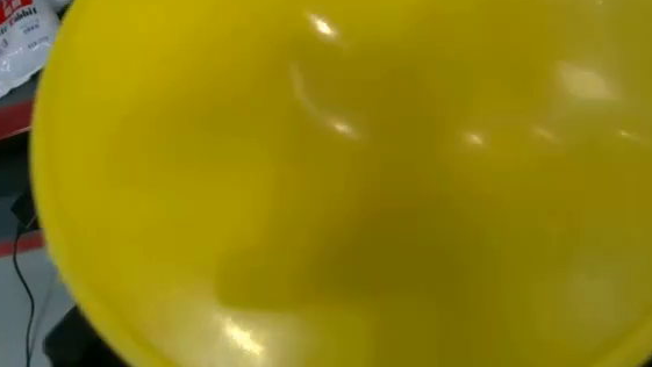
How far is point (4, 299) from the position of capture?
3.599ft

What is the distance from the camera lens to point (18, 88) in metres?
0.53

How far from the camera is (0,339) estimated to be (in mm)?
1095

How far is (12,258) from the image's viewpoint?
1095 millimetres

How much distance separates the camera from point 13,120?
559 mm

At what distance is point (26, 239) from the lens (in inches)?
40.88

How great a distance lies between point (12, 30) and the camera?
0.52m

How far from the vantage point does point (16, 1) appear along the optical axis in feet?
1.69

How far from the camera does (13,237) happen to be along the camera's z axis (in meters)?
1.02
